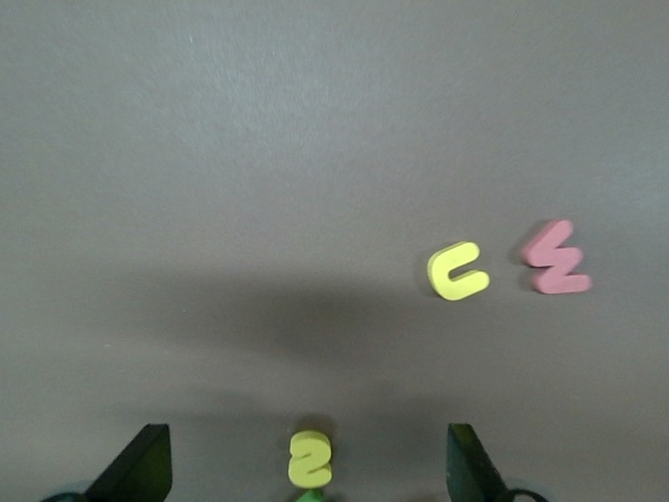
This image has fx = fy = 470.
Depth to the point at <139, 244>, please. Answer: 20.4 cm
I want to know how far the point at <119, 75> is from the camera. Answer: 19.5 cm
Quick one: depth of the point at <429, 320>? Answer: 22.0 cm
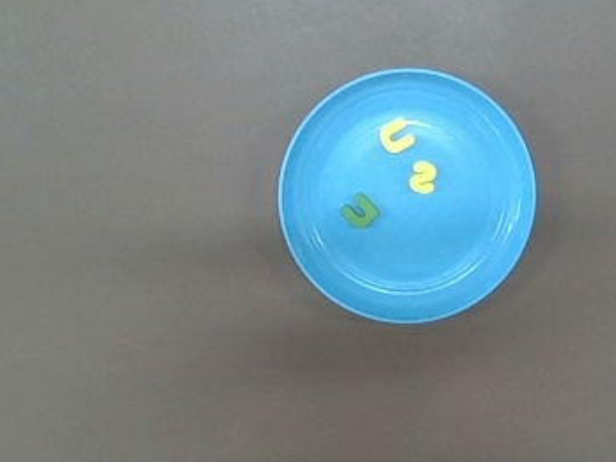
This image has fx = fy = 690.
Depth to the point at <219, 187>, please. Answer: 56.0 cm
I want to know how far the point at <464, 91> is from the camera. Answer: 50.6 cm
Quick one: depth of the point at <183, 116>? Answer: 55.1 cm
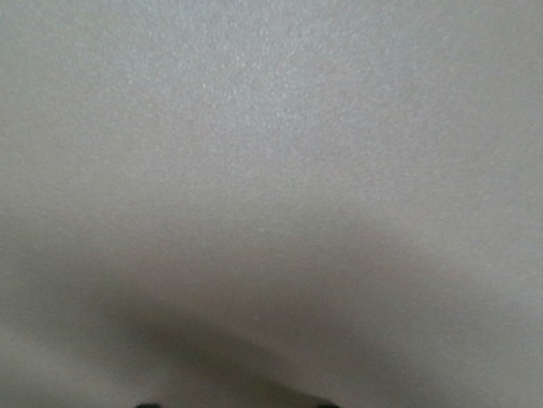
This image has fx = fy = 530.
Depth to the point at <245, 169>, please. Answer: 14.7 cm
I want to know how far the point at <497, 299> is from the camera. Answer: 15.0 cm
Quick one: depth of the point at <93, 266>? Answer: 14.8 cm
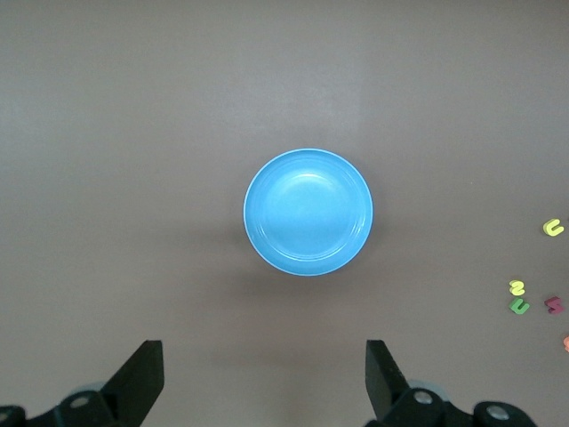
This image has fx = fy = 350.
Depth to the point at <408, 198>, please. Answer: 54.3 cm
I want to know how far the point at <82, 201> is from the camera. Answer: 55.2 cm
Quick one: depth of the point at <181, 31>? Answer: 50.8 cm
